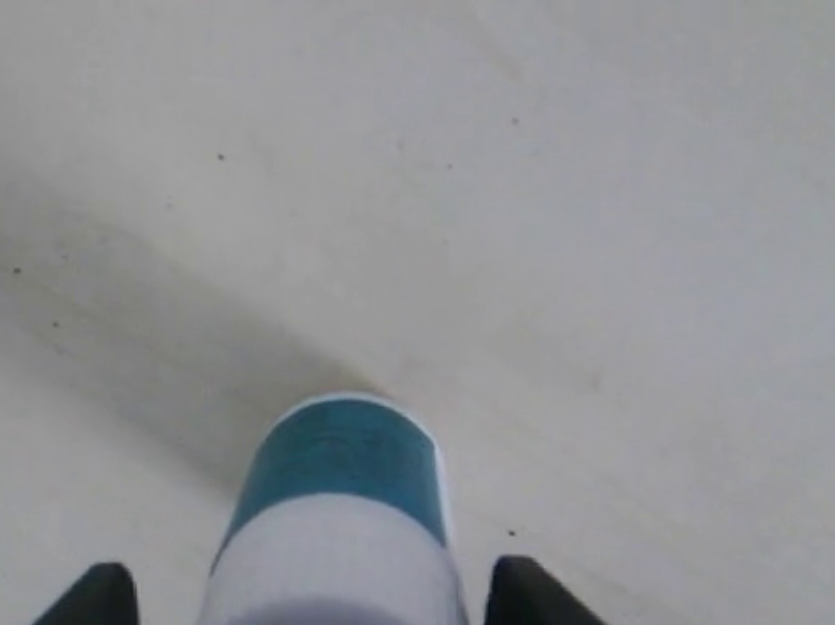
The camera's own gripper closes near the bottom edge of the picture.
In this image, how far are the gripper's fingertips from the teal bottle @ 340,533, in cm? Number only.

1.7

